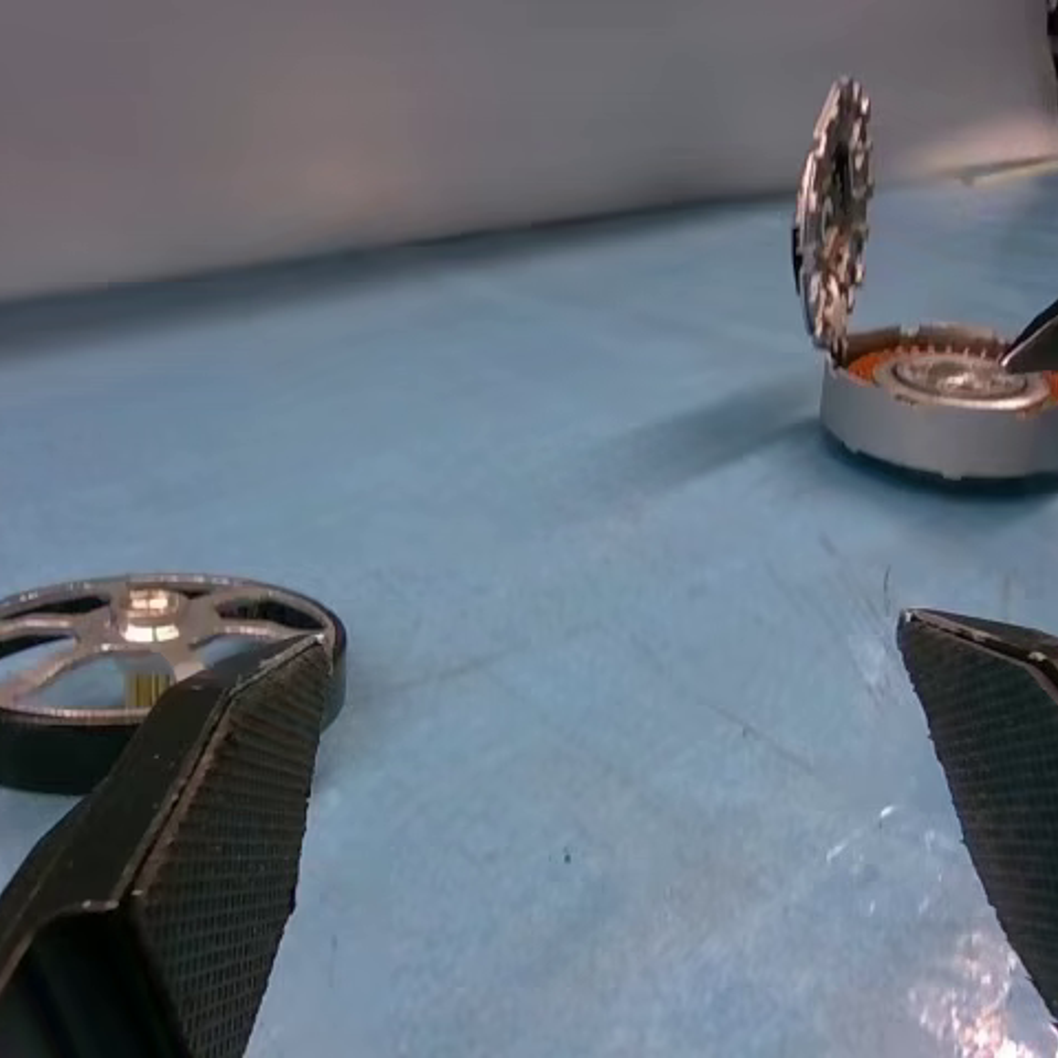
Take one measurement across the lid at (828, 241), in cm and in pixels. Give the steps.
Actual span ≈ 9.1 cm
Edges: (818, 345), (845, 77)
Span in pixels = √((845 - 818)² + (345 - 77)²) = 269 px
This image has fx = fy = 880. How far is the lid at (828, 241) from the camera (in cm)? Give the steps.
Depth = focal length · actual span / span in pixels = 880 · 9.1 / 269 = 29.8 cm
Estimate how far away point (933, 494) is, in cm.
30.5
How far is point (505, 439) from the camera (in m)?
0.342
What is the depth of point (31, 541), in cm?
28.0
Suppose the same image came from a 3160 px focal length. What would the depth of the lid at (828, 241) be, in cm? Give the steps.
Depth = focal length · actual span / span in pixels = 3160 · 9.1 / 269 = 106.9 cm
